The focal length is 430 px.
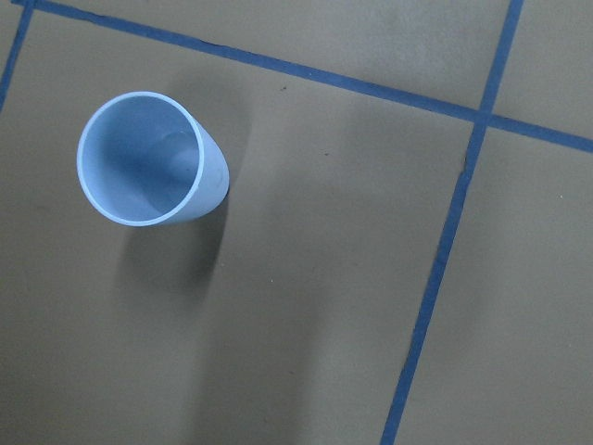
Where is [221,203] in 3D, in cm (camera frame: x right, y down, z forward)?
(-6.2, -1.4, 35.3)

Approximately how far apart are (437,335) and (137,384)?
0.246 m

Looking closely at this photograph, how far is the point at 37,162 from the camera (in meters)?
0.370

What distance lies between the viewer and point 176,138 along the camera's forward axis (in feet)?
1.096

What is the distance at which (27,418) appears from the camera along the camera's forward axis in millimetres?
361

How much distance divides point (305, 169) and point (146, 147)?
12.3 centimetres

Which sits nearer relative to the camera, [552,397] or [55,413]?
[552,397]

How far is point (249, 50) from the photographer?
1.167ft

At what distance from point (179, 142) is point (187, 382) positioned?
194mm

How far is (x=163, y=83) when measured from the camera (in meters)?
0.362

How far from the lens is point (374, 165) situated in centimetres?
34.2

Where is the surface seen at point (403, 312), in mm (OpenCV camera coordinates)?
(83, 72, 335)

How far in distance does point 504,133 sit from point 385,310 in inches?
6.54

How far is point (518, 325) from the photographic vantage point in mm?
326

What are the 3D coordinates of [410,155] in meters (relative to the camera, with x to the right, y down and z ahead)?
(0.089, -0.052, 0.339)

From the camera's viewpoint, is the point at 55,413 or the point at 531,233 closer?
the point at 531,233

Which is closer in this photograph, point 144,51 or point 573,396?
point 573,396

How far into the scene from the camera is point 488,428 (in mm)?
325

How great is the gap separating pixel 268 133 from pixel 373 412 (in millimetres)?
237

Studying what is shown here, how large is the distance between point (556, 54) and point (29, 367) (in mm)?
500

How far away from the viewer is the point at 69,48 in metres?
0.371
